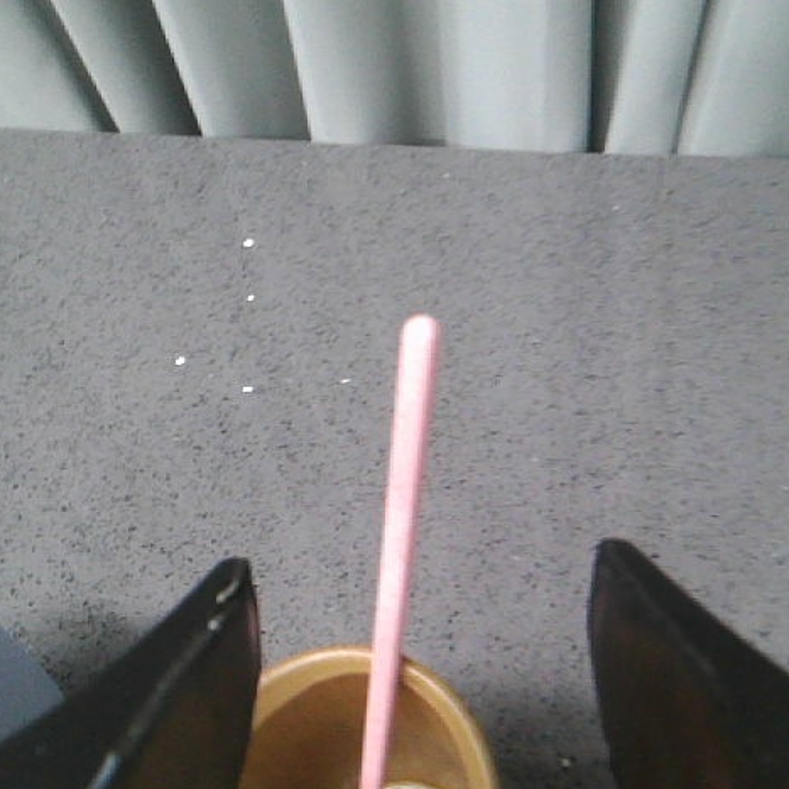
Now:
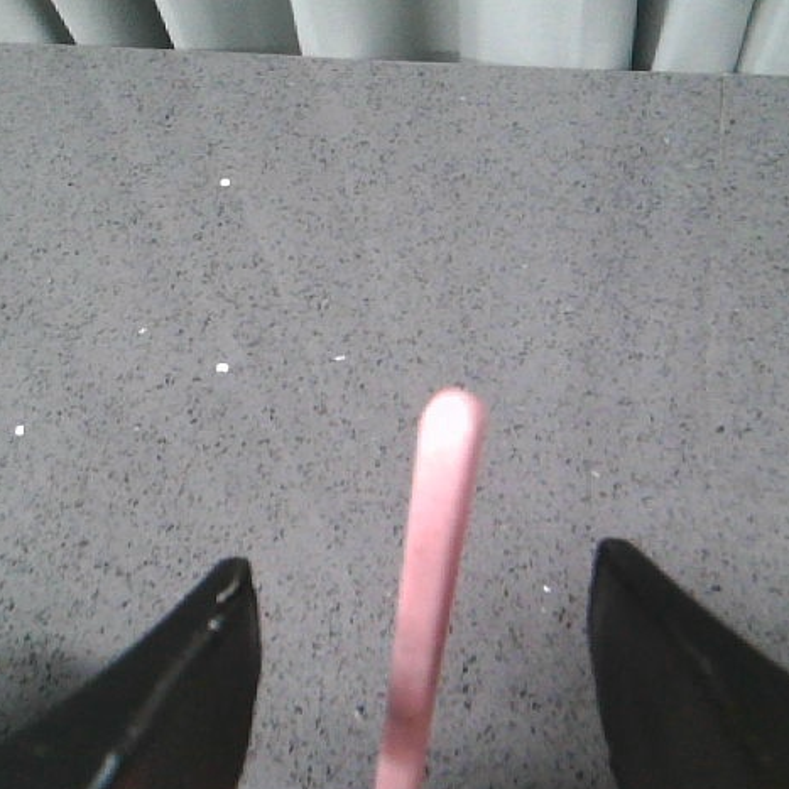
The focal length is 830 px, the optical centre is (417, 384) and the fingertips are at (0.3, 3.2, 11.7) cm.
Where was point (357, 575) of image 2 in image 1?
[361, 550]
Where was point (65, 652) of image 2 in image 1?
[117, 614]
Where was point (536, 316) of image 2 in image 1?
[508, 346]
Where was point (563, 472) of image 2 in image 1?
[530, 467]
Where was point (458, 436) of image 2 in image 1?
[423, 340]
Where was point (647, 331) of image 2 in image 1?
[600, 357]
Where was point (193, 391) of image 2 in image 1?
[223, 408]
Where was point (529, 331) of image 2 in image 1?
[503, 358]
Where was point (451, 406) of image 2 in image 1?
[419, 323]
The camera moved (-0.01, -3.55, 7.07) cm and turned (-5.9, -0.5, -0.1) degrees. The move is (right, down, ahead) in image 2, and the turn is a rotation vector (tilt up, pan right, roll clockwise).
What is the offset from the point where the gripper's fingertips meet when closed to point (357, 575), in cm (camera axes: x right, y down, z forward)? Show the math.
In image 1: (361, 550)
Lens distortion: small
Corrected for the turn = (361, 550) rotated by (5.9, 0.5, 0.1) degrees = (369, 462)
Disparity in y = 462 - 575 = -113 px
Pixels from centre = 462 - 384 = 78 px
Depth = (focal length × move down - pixels from centre × move ahead) / disparity = (830 × (-3.55) - 78 × 7.07) / (-113) = (-2946.5 - 551.46) / (-113) = -3497.96 / (-113) = 31.0 cm
Right of the camera = (x - centre x) × depth / focal length = (357 - 417) × 31.0 / 830 = -2.2 cm
Down from the camera = (y - centre y) × depth / focal length = (575 - 384) × 31.0 / 830 = 7.1 cm
From the fingertips = (right, down, depth) - fingertips = (-2.2, 7.1, 31.0) - (0.3, 3.2, 11.7) = (-2.5, 3.9, 19.3) cm
Between the fingers? no
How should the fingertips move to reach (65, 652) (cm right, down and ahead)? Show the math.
In image 1: (117, 614)
Lens distortion: small
Corrected for the turn = (117, 614) rotated by (5.9, 0.5, 0.1) degrees = (132, 523)
Disparity in y = 523 - 652 = -129 px
Pixels from centre = 523 - 384 = 139 px
Depth = (focal length × move down - pixels from centre × move ahead) / disparity = (830 × (-3.55) - 139 × 7.07) / (-129) = (-2946.5 - 982.73) / (-129) = -3929.23 / (-129) = 30.5 cm
Right of the camera = (x - centre x) × depth / focal length = (65 - 417) × 30.5 / 830 = -12.9 cm
Down from the camera = (y - centre y) × depth / focal length = (652 - 384) × 30.5 / 830 = 9.8 cm
From the fingertips = (right, down, depth) - fingertips = (-12.9, 9.8, 30.5) - (0.3, 3.2, 11.7) = (-13.2, 6.6, 18.8) cm
Between the fingers? no
